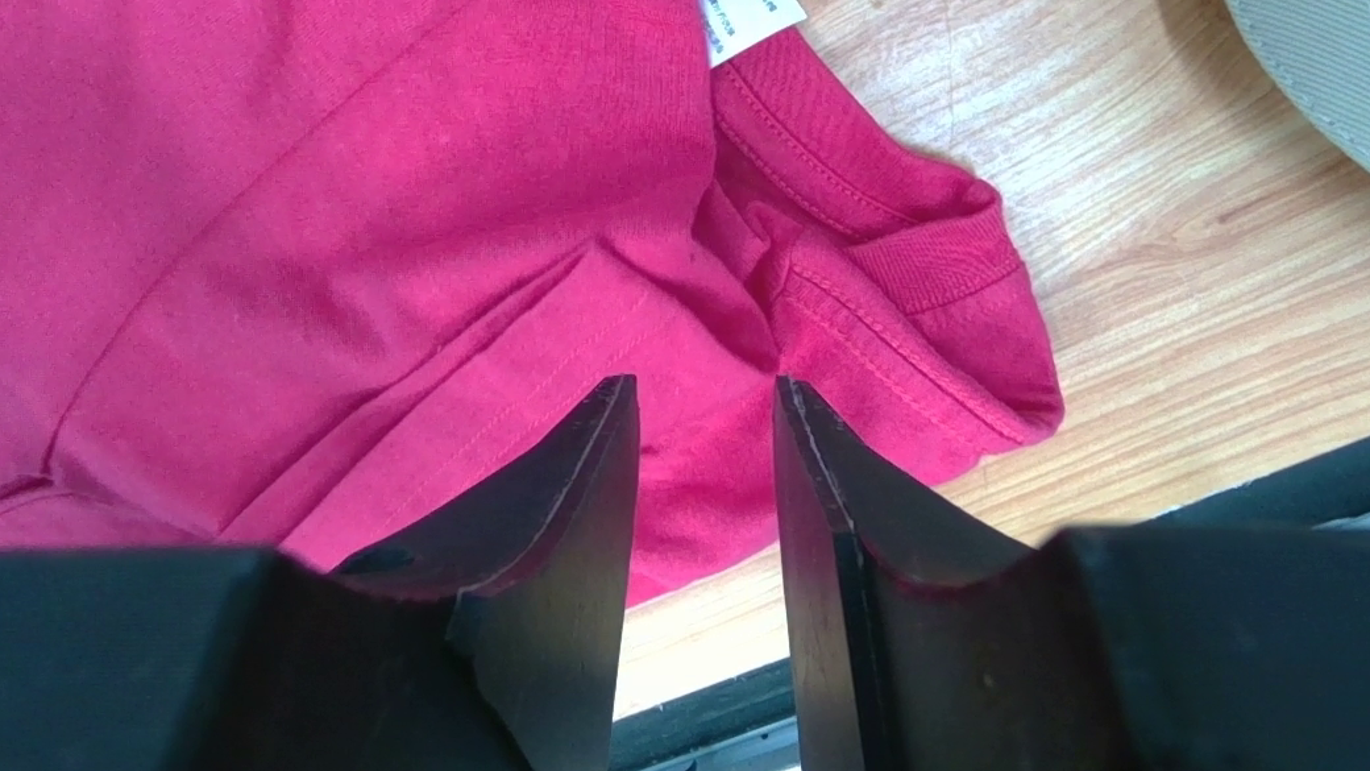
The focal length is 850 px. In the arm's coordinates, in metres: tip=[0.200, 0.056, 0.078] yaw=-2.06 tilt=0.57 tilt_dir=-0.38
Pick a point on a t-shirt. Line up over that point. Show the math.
T-shirt: at (332, 178)
Where the gripper would land: (719, 310)
Offset right in the image ≈ -0.094 m
Offset up in the image ≈ 0.029 m
Image right, in the arm's axes = (cos(yaw), sin(yaw)) = (cos(-2.06), sin(-2.06)) = (-0.470, -0.883)
Image up, in the arm's axes = (-sin(yaw), cos(yaw)) = (0.883, -0.470)
Move = offset right × image right + offset up × image up = -0.094 × (-0.470, -0.883) + 0.029 × (0.883, -0.470) = (0.070, 0.069) m
Target = tip + move = (0.200, 0.056) + (0.070, 0.069) = (0.270, 0.125) m
Length of the move = √(0.070² + 0.069²) = 0.098 m
Already lined up (within 0.02 m)? 0.098 ≥ 0.02, so no
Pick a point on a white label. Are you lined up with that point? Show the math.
White label: at (748, 4)
Where the gripper would land: (719, 310)
Offset right in the image ≈ 0.006 m
Offset up in the image ≈ 0.067 m
Image right, in the arm's axes = (cos(yaw), sin(yaw)) = (cos(-2.06), sin(-2.06)) = (-0.470, -0.883)
Image up, in the arm's axes = (-sin(yaw), cos(yaw)) = (0.883, -0.470)
Move = offset right × image right + offset up × image up = 0.006 × (-0.470, -0.883) + 0.067 × (0.883, -0.470) = (0.056, -0.037) m
Target = tip + move = (0.200, 0.056) + (0.056, -0.037) = (0.256, 0.019) m
Length of the move = √(0.056² + (-0.037)²) = 0.067 m
Lined up (within 0.02 m)? 0.067 ≥ 0.02, so no
